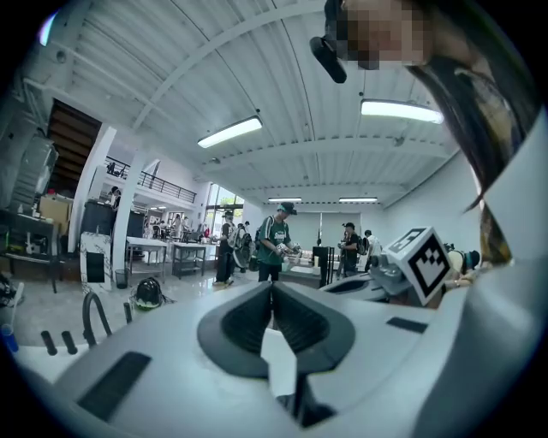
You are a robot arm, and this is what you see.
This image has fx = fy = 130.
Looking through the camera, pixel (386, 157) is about 197 centimeters away.
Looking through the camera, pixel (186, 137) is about 200 centimeters away.
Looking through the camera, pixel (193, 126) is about 175 centimeters away.
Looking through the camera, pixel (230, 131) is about 158 centimeters away.
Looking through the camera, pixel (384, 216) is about 362 centimeters away.
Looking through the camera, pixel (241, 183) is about 414 centimeters away.
